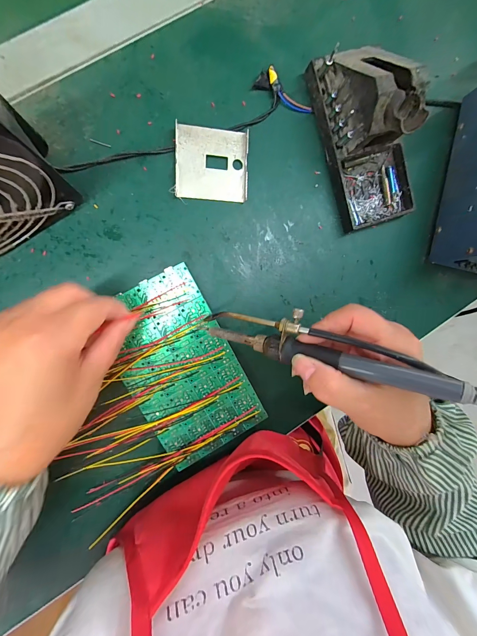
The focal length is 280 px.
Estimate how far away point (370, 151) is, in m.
0.225
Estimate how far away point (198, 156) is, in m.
0.262
